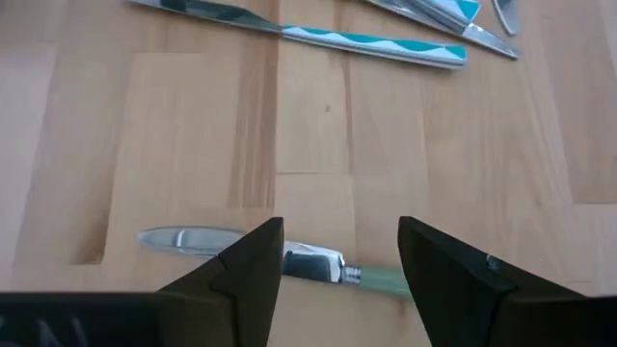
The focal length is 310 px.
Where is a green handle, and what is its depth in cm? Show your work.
Position in the image: (382, 280)
Edges: (384, 292), (390, 269)
Span in the image = sqrt((390 - 384)**2 + (292 - 269)**2) = 24 px
Actual span ~ 1.3 cm
Depth = focal length * actual span / span in the image = 310 * 1.3 / 24 = 16.8 cm
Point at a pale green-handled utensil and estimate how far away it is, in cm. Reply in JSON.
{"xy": [313, 263], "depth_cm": 16.4}
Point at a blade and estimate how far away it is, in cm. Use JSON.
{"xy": [236, 18], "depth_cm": 19.9}
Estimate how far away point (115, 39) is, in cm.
19.6
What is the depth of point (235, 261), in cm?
7.1
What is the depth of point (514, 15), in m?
0.214
